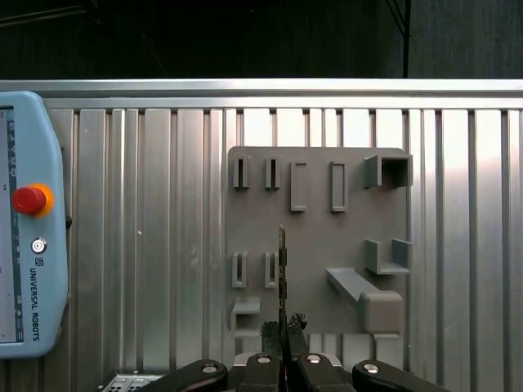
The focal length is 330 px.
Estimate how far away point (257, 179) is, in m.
0.38
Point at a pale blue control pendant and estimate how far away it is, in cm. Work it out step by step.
Pixel: (25, 270)
Opposite edges: (33, 93), (33, 356)
Apparent size = 356 − 93 = 263 px
Physical size ≈ 28.8 cm
Depth = focal length × physical size / apparent size = 330 × 28.8 / 263 = 36.1 cm
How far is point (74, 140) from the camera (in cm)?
38.6
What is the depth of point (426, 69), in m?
1.18
